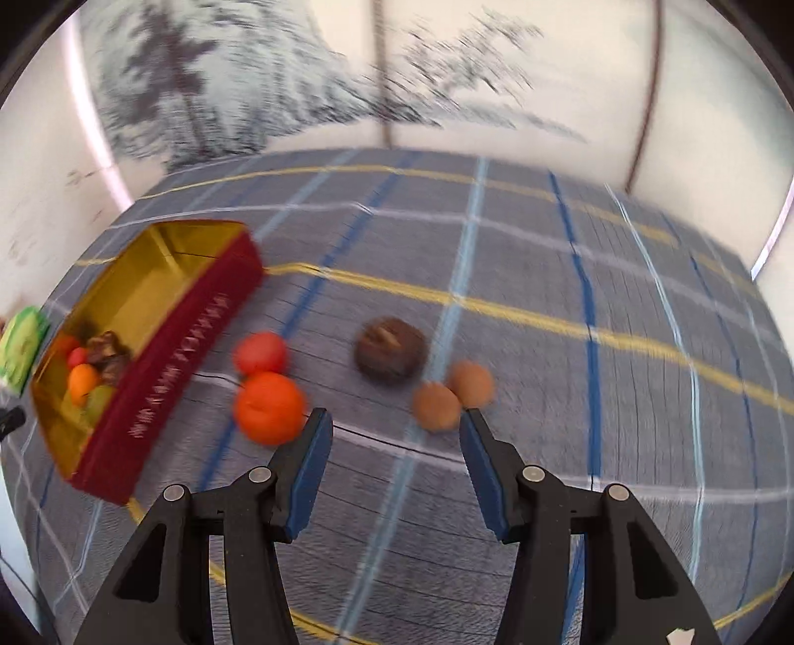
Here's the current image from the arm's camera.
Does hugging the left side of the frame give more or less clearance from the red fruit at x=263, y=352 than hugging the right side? Less
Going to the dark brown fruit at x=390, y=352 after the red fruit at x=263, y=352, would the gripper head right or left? Right
